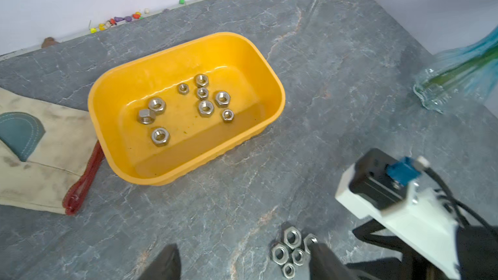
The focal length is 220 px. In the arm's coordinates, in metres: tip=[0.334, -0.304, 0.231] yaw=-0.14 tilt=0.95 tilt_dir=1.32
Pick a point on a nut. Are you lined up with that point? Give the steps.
Nut: at (279, 249)
Spot straight below the gripper: (217, 252)
Error right in the image ≈ 0.083 m
Error up in the image ≈ 0.004 m
Image right, in the arm's axes = (cos(yaw), sin(yaw)) = (cos(-0.14), sin(-0.14)) = (0.990, -0.140)
Image up, in the arm's axes = (-sin(yaw), cos(yaw)) = (0.140, 0.990)
Move = error right · image right + error up · image up = 0.083 · (0.990, -0.140) + 0.004 · (0.140, 0.990) = (0.083, -0.008) m
Target = tip + move = (0.334, -0.304) + (0.083, -0.008) = (0.417, -0.312) m
Distance to move = √(0.083² + (-0.008)²) = 0.083 m
Lined up (within 0.02 m)? 0.083 ≥ 0.02, so no
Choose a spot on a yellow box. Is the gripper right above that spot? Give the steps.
Yellow box: at (223, 56)
Spot straight below the gripper: (217, 252)
Error right in the image ≈ -0.006 m, ignoring height (the point only appears right of the landing spot because of the viewpoint)
Error up in the image ≈ 0.283 m
Image right, in the arm's axes = (cos(yaw), sin(yaw)) = (cos(-0.14), sin(-0.14)) = (0.990, -0.140)
Image up, in the arm's axes = (-sin(yaw), cos(yaw)) = (0.140, 0.990)
Move = error right · image right + error up · image up = -0.006 · (0.990, -0.140) + 0.283 · (0.140, 0.990) = (0.034, 0.281) m
Target = tip + move = (0.334, -0.304) + (0.034, 0.281) = (0.368, -0.023) m
Distance to move = √(0.034² + 0.281²) = 0.283 m
Lined up (within 0.02 m)? 0.283 ≥ 0.02, so no
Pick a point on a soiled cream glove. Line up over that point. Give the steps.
Soiled cream glove: at (14, 148)
Spot straight below the gripper: (217, 252)
Error right in the image ≈ -0.275 m
Error up in the image ≈ 0.116 m
Image right, in the arm's axes = (cos(yaw), sin(yaw)) = (cos(-0.14), sin(-0.14)) = (0.990, -0.140)
Image up, in the arm's axes = (-sin(yaw), cos(yaw)) = (0.140, 0.990)
Move = error right · image right + error up · image up = -0.275 · (0.990, -0.140) + 0.116 · (0.140, 0.990) = (-0.256, 0.153) m
Target = tip + move = (0.334, -0.304) + (-0.256, 0.153) = (0.078, -0.151) m
Distance to move = √((-0.256)² + 0.153²) = 0.298 m
Already lined up (within 0.02 m)? 0.298 ≥ 0.02, so no
